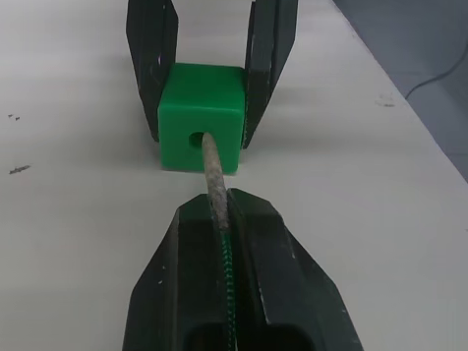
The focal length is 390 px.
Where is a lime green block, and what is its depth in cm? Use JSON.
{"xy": [203, 95], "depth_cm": 13.1}
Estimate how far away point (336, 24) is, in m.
0.232
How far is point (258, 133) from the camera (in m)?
0.162
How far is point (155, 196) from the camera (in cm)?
13.8
